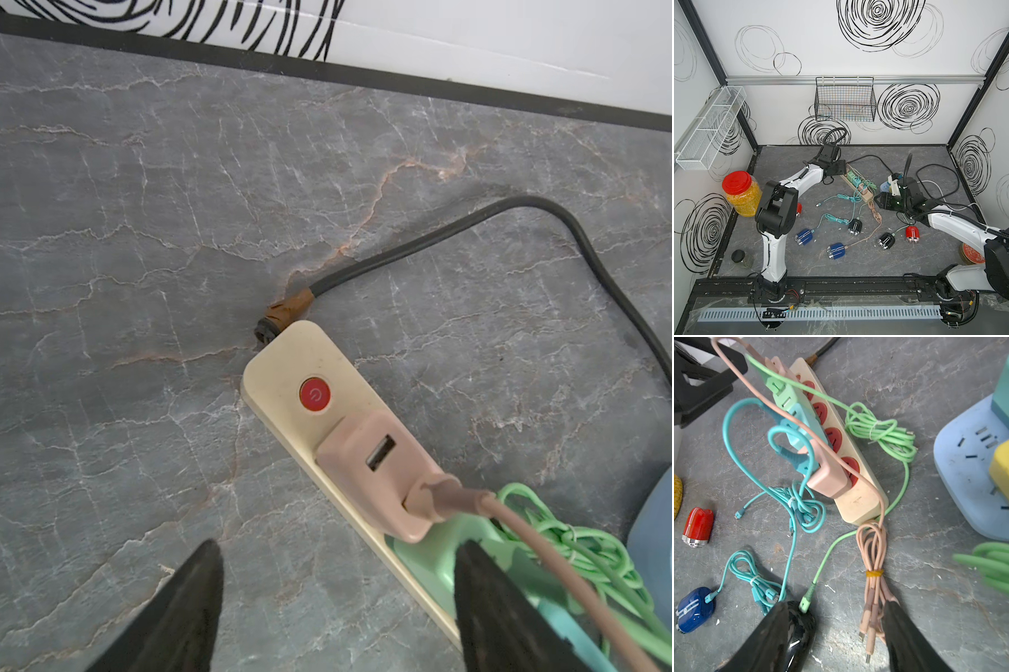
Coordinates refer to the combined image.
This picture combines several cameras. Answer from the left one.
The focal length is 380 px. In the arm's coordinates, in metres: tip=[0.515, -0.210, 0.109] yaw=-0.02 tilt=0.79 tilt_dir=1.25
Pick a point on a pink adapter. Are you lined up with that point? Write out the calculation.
Pink adapter: pixel (378, 470)
Going straight down, the gripper lands at: (283, 503)
Error right in the picture ≈ 0.020 m
Error up in the picture ≈ 0.016 m
Picture right, in the arm's axes = (cos(yaw), sin(yaw)) = (cos(-0.02), sin(-0.02)) = (1.000, -0.020)
Picture up, in the arm's axes = (-sin(yaw), cos(yaw)) = (0.020, 1.000)
Move = error right × picture right + error up × picture up = 0.020 × (1.000, -0.020) + 0.016 × (0.020, 1.000) = (0.020, 0.016) m
New position = tip + move = (0.515, -0.210) + (0.020, 0.016) = (0.535, -0.194) m
Length of the move = √(0.020² + 0.016²) = 0.026 m
Lined up (within 0.02 m)? 0.026 ≥ 0.02, so no
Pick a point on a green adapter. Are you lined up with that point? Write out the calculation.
Green adapter: pixel (434, 553)
Going straight down, the gripper lands at: (283, 503)
Error right in the picture ≈ 0.039 m
Error up in the picture ≈ -0.008 m
Picture right, in the arm's axes = (cos(yaw), sin(yaw)) = (cos(-0.02), sin(-0.02)) = (1.000, -0.020)
Picture up, in the arm's axes = (-sin(yaw), cos(yaw)) = (0.020, 1.000)
Move = error right × picture right + error up × picture up = 0.039 × (1.000, -0.020) + (-0.008) × (0.020, 1.000) = (0.039, -0.009) m
New position = tip + move = (0.515, -0.210) + (0.039, -0.009) = (0.554, -0.219) m
Length of the move = √(0.039² + (-0.009)²) = 0.040 m
Lined up (within 0.02 m)? 0.040 ≥ 0.02, so no
